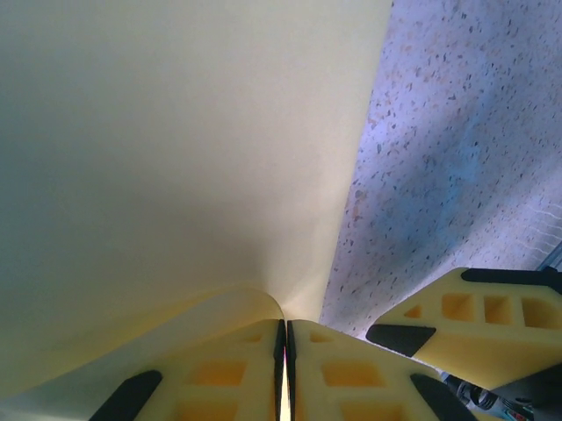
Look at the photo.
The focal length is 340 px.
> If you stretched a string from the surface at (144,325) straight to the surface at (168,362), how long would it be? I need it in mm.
15 millimetres
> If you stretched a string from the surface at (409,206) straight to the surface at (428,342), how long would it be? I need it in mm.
51 millimetres
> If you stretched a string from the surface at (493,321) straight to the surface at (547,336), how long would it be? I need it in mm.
16 millimetres
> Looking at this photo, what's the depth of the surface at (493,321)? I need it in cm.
11.7 centimetres
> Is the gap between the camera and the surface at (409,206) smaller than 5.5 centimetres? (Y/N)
N
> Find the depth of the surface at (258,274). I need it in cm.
9.5 centimetres
